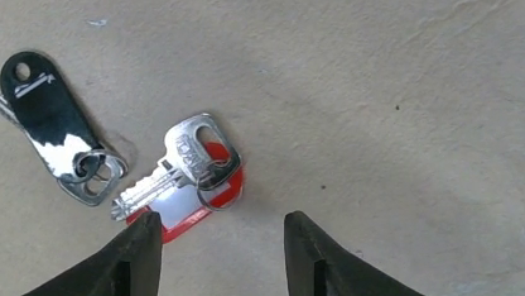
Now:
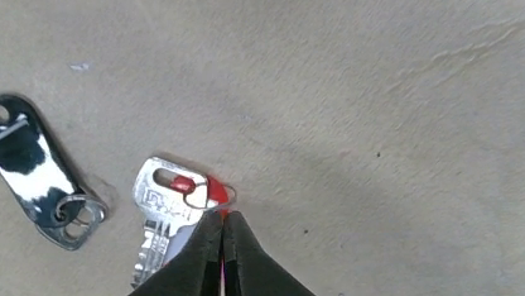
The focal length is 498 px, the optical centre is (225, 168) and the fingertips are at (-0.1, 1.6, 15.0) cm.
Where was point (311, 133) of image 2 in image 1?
[328, 86]
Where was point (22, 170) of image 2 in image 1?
[44, 127]
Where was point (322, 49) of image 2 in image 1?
out of view
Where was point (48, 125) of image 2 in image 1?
[68, 82]
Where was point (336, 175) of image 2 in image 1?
[354, 129]
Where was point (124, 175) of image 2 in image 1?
[142, 130]
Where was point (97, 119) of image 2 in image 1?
[116, 75]
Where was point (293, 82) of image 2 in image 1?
[310, 34]
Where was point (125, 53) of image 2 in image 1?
[142, 8]
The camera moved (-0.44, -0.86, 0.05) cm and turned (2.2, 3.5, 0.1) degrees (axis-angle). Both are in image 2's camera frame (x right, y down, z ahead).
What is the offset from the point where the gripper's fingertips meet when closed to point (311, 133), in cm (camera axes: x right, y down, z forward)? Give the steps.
In image 1: (328, 86)
Lens distortion: small
Corrected for the turn = (328, 86) rotated by (-2.2, -3.5, -0.1) degrees = (296, 106)
Disparity in y = 106 - 133 = -27 px
Pixels from centre = 106 - 168 = -62 px
Depth = (focal length · move down - pixels from centre · move ahead) / disparity = (498 · (-0.86) - (-62) · 0.05) / (-27) = (-428.28 - (-3.1)) / (-27) = -425.18 / (-27) = 15.7 cm
Right of the camera = (x - centre x) · depth / focal length = (311 - 225) · 15.7 / 498 = 2.7 cm
Down from the camera = (y - centre y) · depth / focal length = (133 - 168) · 15.7 / 498 = -1.1 cm
From the fingertips = (right, down, depth) - fingertips = (2.7, -1.1, 15.7) - (-0.1, 1.6, 15.0) = (2.8, -2.7, 0.7) cm
Between the fingers? no
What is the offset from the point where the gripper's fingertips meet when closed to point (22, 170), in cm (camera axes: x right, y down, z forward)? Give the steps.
In image 1: (44, 127)
Lens distortion: small
Corrected for the turn = (44, 127) rotated by (-2.2, -3.5, -0.1) degrees = (9, 146)
Disparity in y = 146 - 170 = -24 px
Pixels from centre = 146 - 168 = -22 px
Depth = (focal length · move down - pixels from centre · move ahead) / disparity = (498 · (-0.86) - (-22) · 0.05) / (-24) = (-428.28 - (-1.1)) / (-24) = -427.18 / (-24) = 17.8 cm
Right of the camera = (x - centre x) · depth / focal length = (22 - 225) · 17.8 / 498 = -7.3 cm
Down from the camera = (y - centre y) · depth / focal length = (170 - 168) · 17.8 / 498 = 0.1 cm
From the fingertips = (right, down, depth) - fingertips = (-7.3, 0.1, 17.8) - (-0.1, 1.6, 15.0) = (-7.2, -1.5, 2.8) cm
Between the fingers? no
